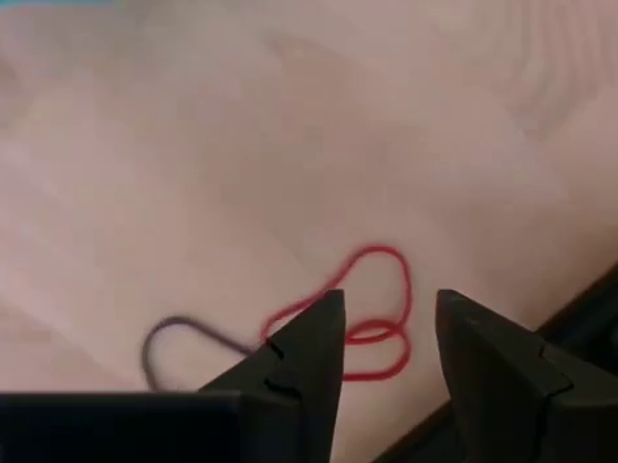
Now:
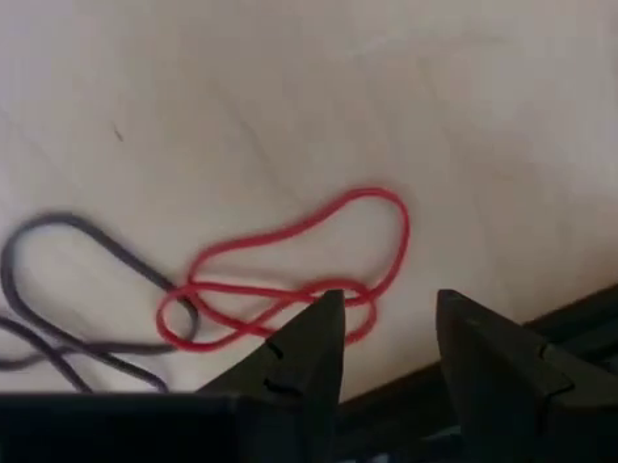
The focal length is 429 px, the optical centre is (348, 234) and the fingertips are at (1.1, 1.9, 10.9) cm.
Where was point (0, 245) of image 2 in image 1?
[139, 350]
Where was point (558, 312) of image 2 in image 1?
[557, 315]
